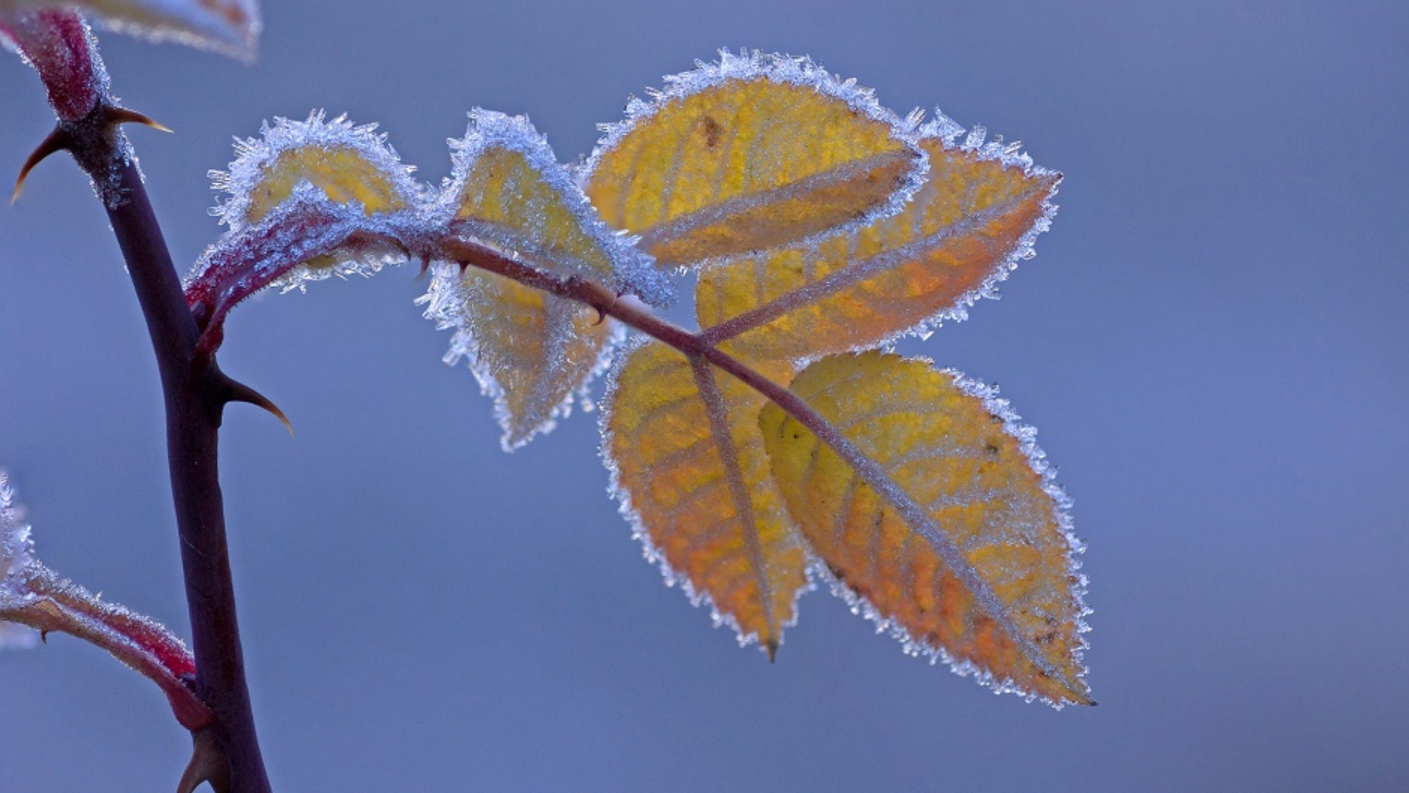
Q1. Can you estimate how long the frost covered leaf at (888,260) is?
A1. 3.1 cm

Q2. distance from camera to the thorny stem at (194,481)?
A2. 13.4 cm

Q3. From the camera, how far is the frost covered stem at (646,327)?
A3. 14.7 cm

Q4. What is the depth value of the frost covered leaf at (888,260)?
A4. 14.8 cm

